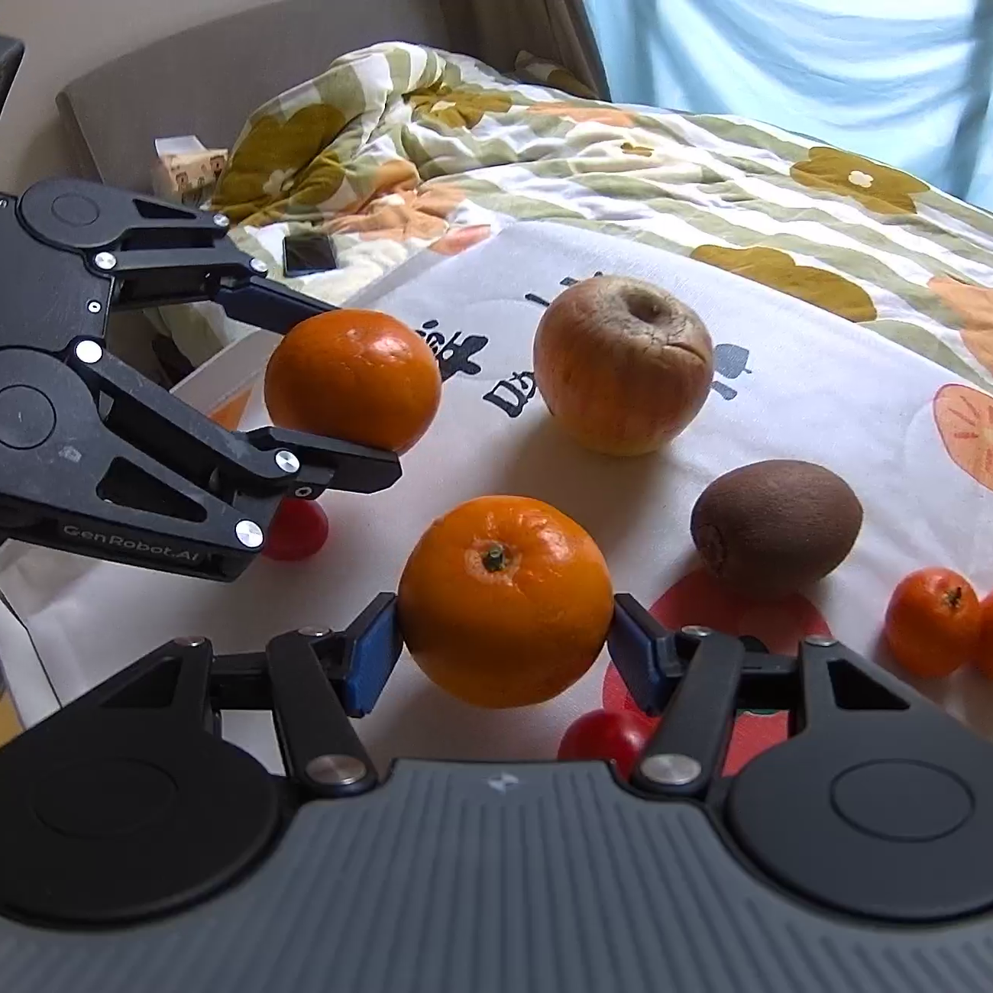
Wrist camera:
### Would you mind estimating how wide the orange at (503, 608) is? A rough figure will do.
5 cm

### Depth to the kiwi at (775, 525), please. A rough figure will do.
17 cm

### Give the depth of the flowered quilt at (410, 150) relative to the camera. A rough figure will do.
94 cm

### Estimate how far from the lens the orange at (503, 608) is. A rough figure will do.
12 cm

